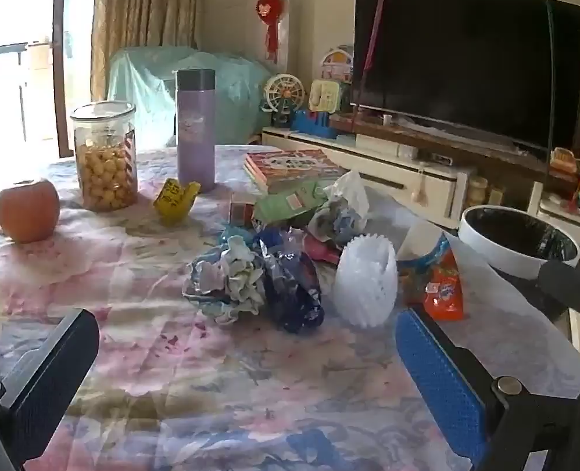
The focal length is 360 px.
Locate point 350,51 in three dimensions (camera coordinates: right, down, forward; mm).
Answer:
(367, -1026, 1817)

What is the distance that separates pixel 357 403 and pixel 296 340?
75mm

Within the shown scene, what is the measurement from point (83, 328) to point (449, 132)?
1.744 metres

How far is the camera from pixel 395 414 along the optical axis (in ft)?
0.686

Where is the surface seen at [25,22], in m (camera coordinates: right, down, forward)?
(-2.321, -1.893, 2.121)

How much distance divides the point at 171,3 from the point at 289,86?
1218mm

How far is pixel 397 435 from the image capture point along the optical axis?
0.638ft

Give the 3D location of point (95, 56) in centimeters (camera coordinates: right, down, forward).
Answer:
(-123.9, -115.8, 185.9)

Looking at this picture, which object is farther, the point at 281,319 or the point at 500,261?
the point at 500,261

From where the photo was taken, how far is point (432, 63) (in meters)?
1.469

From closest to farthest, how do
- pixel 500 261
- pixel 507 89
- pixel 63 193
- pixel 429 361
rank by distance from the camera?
pixel 429 361
pixel 500 261
pixel 63 193
pixel 507 89

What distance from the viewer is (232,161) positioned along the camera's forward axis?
69.1 centimetres

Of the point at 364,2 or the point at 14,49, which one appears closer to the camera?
the point at 364,2

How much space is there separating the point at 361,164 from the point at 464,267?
1.367 m

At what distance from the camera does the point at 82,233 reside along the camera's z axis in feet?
1.254

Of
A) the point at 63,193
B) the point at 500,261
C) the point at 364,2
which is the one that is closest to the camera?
the point at 500,261

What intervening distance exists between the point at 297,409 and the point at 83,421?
0.450ft

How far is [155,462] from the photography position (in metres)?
0.165

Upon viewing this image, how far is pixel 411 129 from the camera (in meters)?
1.561

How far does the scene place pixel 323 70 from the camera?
1975 mm

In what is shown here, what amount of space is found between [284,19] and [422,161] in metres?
1.232

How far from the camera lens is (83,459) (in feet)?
0.502

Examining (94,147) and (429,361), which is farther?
(94,147)
